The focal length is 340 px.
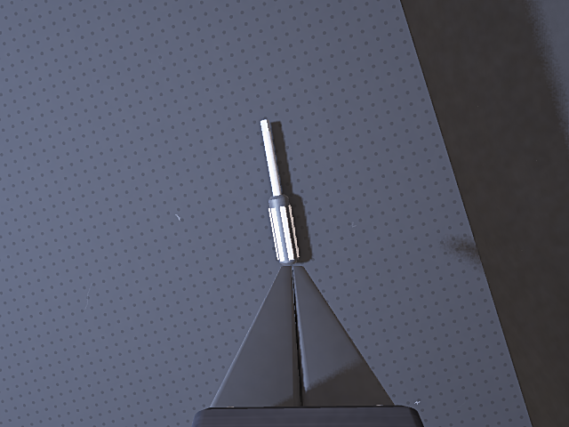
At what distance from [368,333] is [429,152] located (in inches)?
6.63

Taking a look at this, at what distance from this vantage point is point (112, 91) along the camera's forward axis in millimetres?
303

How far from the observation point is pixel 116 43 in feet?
0.982

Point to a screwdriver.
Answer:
[279, 207]

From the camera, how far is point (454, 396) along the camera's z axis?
0.304m

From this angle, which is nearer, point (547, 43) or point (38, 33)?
point (38, 33)

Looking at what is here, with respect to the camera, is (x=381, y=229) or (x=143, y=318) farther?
(x=143, y=318)

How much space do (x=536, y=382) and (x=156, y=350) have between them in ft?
4.008

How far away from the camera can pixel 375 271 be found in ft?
0.983

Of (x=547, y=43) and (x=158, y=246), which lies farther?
(x=547, y=43)

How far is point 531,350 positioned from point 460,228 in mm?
1006

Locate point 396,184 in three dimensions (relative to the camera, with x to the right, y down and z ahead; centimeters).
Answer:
(9.8, -2.5, 29.3)

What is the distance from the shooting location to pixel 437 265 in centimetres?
29.6

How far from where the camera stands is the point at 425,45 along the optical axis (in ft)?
3.392

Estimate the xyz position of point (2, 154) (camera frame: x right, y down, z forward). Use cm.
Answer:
(-26.3, -5.5, 31.4)

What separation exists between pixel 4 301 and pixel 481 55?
97.5 cm

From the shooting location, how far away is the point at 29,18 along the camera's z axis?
0.302 metres

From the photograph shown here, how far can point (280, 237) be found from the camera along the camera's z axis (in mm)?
285
